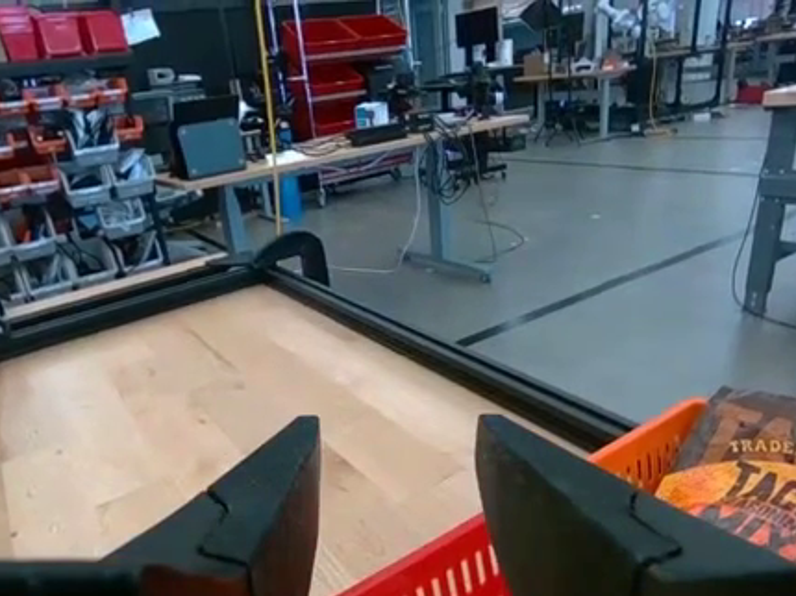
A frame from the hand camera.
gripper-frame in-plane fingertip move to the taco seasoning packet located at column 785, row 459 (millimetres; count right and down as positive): [+172, +77]
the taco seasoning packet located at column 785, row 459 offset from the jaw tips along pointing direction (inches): 4.5
